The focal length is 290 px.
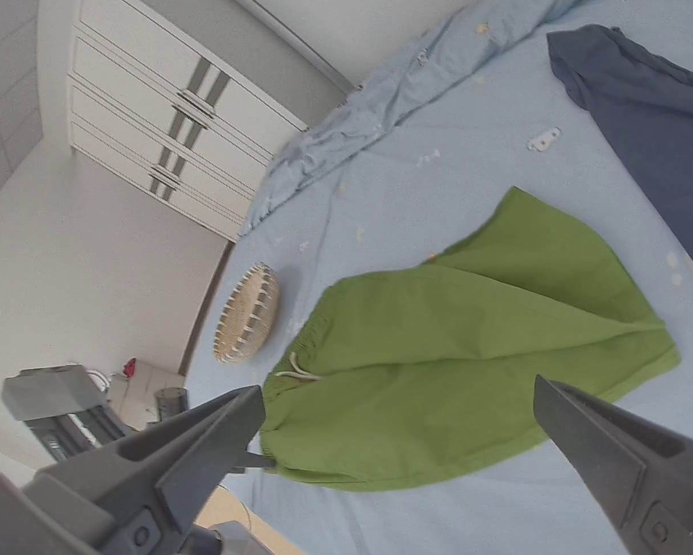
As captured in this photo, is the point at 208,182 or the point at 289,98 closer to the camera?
the point at 289,98

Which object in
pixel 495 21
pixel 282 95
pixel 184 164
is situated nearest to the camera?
pixel 495 21

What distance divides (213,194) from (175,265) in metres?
1.67

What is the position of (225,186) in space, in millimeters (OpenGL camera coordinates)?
(-858, 612, -1944)

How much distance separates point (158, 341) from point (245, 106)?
2772mm

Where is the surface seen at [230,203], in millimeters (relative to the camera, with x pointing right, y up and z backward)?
(-877, 532, -2110)

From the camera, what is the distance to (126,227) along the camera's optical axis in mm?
2917

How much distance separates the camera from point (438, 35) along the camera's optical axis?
601mm

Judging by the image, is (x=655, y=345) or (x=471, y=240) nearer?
(x=655, y=345)

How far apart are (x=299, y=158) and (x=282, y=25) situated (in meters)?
1.04

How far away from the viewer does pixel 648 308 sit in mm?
164

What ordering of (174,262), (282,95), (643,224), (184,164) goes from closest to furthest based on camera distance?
(643,224), (282,95), (184,164), (174,262)

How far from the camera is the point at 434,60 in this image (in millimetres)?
581

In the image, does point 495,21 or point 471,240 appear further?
point 495,21

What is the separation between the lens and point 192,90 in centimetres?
128.9

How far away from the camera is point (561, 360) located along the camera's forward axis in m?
0.22

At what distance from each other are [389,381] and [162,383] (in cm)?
319.2

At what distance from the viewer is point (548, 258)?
25.1cm

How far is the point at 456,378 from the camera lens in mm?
288

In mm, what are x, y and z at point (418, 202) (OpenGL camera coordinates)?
(122, 129, -484)

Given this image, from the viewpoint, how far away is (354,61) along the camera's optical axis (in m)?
1.47

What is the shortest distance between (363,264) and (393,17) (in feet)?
4.91

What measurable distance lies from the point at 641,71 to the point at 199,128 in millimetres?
1903
